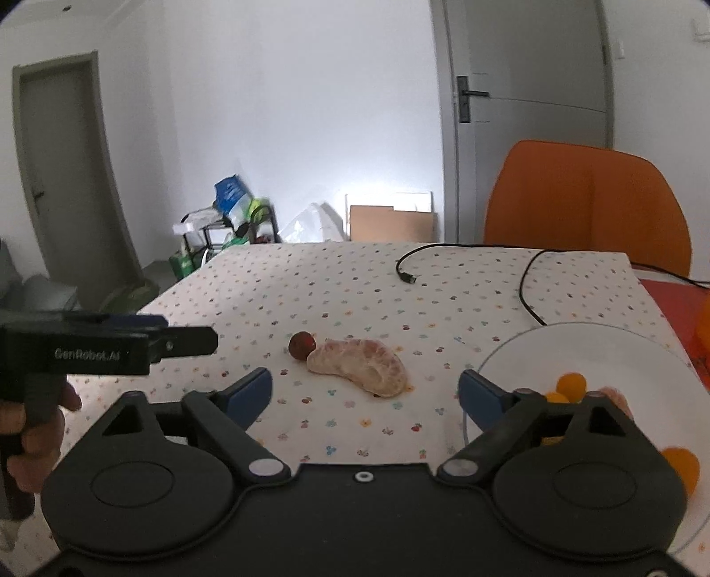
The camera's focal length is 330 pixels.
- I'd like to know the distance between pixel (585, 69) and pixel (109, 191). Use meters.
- 3.160 meters
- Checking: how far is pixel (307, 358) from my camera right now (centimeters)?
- 28.6 centimeters
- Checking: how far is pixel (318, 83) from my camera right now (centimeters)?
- 147.6 centimeters
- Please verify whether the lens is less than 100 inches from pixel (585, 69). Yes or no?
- Yes
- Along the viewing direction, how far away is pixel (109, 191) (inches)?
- 75.0 inches
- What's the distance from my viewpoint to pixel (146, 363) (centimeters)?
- 14.5 centimeters
